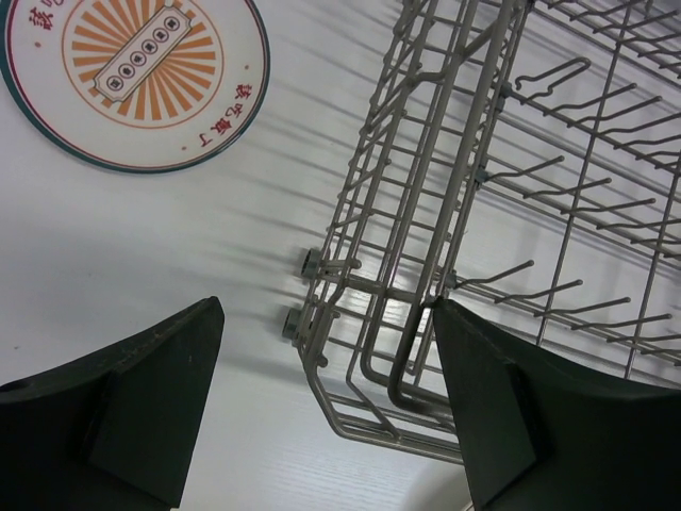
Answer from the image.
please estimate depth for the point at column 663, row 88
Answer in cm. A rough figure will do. Maybe 47 centimetres.
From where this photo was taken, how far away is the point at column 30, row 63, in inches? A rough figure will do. Estimated at 13 inches.
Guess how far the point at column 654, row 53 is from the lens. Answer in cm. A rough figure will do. Close to 45 centimetres.
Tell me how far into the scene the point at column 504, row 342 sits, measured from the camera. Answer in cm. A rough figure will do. About 10 centimetres from the camera.
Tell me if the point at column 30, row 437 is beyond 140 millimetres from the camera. no
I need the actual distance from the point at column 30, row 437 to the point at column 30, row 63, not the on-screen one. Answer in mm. It comes to 373 millimetres.
